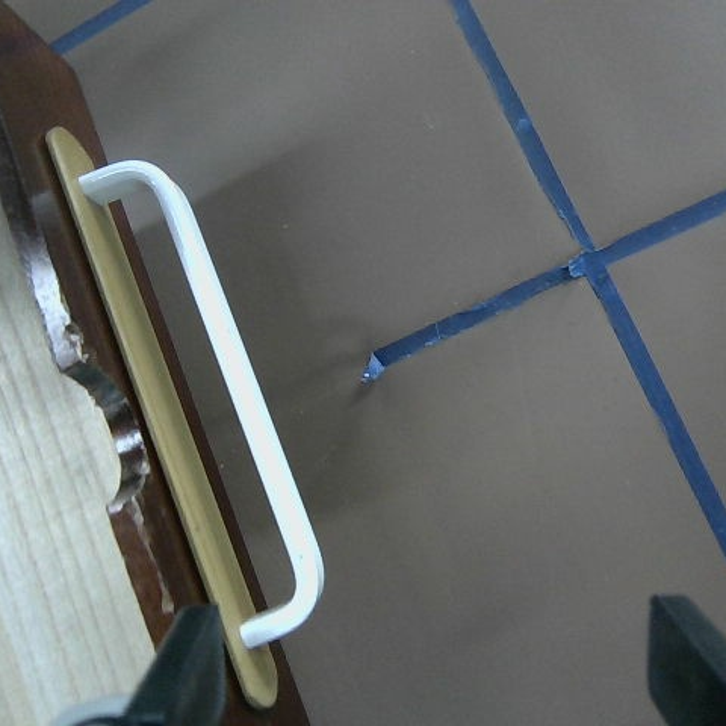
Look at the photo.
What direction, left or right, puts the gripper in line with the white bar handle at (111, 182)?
Easy: left.

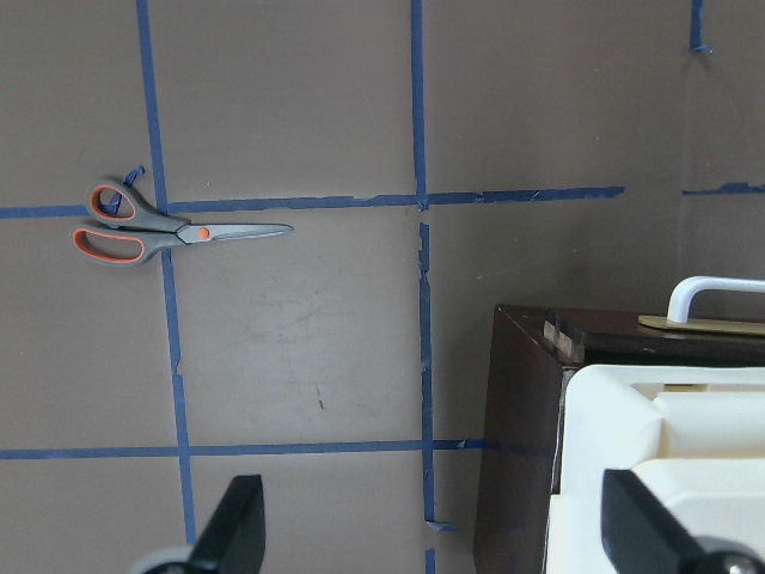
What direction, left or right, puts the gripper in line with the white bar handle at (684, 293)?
Easy: right.

